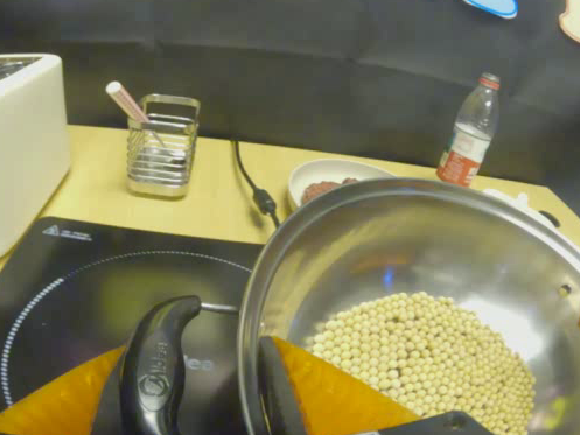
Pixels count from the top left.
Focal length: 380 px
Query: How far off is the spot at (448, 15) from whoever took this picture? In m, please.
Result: 0.534 meters
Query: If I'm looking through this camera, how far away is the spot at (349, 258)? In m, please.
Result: 0.246 meters
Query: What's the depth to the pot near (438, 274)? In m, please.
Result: 0.278 meters
